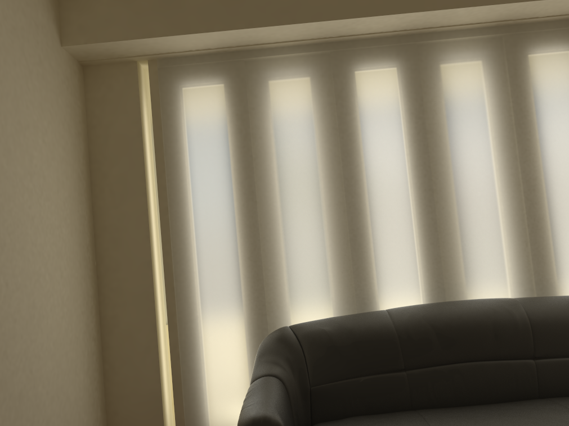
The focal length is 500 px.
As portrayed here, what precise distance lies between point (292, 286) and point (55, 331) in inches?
52.4

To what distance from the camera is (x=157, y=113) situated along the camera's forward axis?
10.4 feet

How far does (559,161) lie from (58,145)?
2969 mm

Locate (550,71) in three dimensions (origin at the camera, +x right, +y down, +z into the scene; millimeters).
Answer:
(1672, -892, 3134)

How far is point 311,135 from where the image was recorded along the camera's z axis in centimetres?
313

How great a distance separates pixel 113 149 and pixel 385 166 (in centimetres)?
171

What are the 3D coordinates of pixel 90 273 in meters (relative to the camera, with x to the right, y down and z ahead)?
(-1.17, 0.37, 3.01)

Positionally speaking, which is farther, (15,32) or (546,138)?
(546,138)

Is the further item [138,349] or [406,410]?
[138,349]

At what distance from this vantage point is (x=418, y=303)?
3051mm

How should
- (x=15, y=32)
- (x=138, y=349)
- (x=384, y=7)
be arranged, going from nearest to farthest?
(x=15, y=32)
(x=384, y=7)
(x=138, y=349)

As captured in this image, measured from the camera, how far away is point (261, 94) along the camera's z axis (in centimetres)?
315

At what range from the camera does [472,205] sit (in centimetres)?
309

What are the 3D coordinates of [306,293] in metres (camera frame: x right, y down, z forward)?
(0.13, 0.50, 3.06)

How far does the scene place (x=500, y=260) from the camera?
3.06m

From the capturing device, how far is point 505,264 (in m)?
3.06

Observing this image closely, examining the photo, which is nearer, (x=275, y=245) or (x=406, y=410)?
(x=406, y=410)

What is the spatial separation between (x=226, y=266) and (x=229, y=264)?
0.03m

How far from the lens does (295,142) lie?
10.3ft

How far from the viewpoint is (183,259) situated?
3089mm

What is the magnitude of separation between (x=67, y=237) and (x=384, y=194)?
1.87 m

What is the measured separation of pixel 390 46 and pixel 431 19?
29 cm

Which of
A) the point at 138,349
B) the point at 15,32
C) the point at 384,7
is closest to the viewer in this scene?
the point at 15,32
